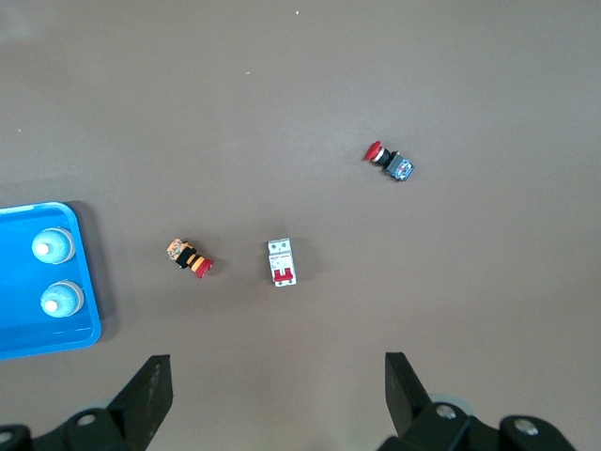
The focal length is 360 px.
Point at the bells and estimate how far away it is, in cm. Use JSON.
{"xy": [53, 246], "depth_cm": 61.0}
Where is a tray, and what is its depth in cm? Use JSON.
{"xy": [19, 338], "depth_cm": 66.5}
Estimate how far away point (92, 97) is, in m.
0.615
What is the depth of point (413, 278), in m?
0.667
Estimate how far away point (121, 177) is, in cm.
63.5
